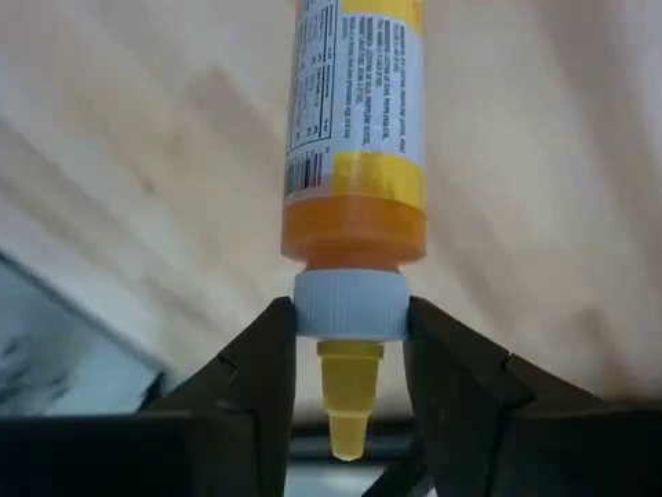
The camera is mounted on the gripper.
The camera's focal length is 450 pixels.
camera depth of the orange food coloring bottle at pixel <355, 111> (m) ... 0.099
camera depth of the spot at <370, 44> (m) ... 0.102
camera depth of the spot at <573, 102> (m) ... 0.166
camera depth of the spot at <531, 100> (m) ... 0.169
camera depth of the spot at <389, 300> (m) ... 0.096
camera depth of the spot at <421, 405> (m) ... 0.097
